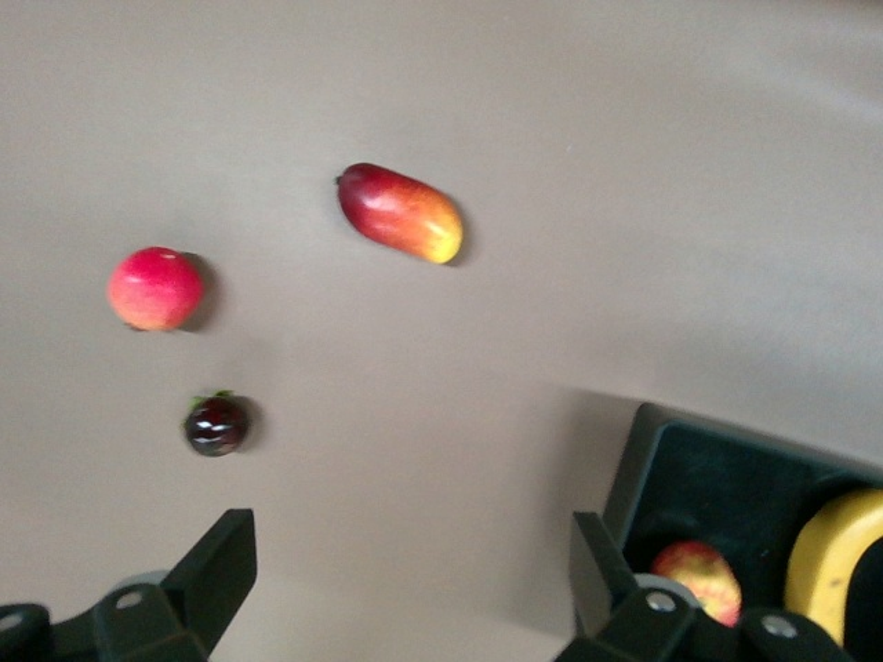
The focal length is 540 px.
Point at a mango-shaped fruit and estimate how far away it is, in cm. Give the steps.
Position in the image: (400, 213)
Edge pixels: (338, 189), (461, 235)
Span in pixels = sqrt((461 - 338)^2 + (235 - 189)^2) = 131 px
True span ≈ 11.3 cm
Depth = focal length * true span / span in pixels = 540 * 11.3 / 131 = 46.6 cm
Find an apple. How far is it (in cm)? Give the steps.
Position in the image: (155, 288)
Edge pixels: (123, 320), (185, 258)
Span in pixels = sqrt((185 - 123)^2 + (320 - 258)^2) = 88 px
True span ≈ 8.0 cm
Depth = focal length * true span / span in pixels = 540 * 8.0 / 88 = 49.1 cm
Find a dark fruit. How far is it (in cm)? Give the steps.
Position in the image: (215, 426)
Edge pixels: (207, 397), (225, 452)
Span in pixels = sqrt((225 - 207)^2 + (452 - 397)^2) = 58 px
True span ≈ 5.6 cm
Depth = focal length * true span / span in pixels = 540 * 5.6 / 58 = 52.1 cm
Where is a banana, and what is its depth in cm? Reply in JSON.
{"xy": [842, 531], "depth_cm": 44.9}
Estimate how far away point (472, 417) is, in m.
0.521
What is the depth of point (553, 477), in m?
0.518
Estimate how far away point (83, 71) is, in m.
0.530
